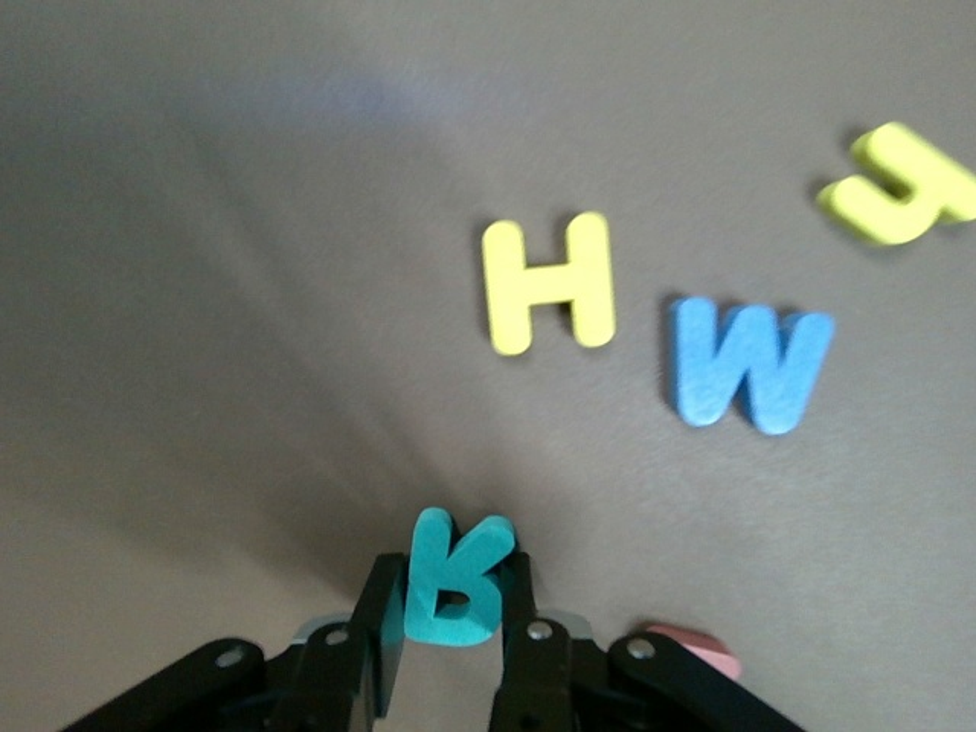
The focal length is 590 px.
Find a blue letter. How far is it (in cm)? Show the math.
Location: (778, 365)
Edges: (674, 359), (816, 377)
Apparent span = sqrt((816 - 674)**2 + (377 - 359)**2) = 143 px
True span ~ 3.6 cm
Distance = focal length * true span / apparent span = 590 * 3.6 / 143 = 14.9 cm
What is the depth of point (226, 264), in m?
0.15
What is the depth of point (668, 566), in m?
0.16
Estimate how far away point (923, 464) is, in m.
0.16
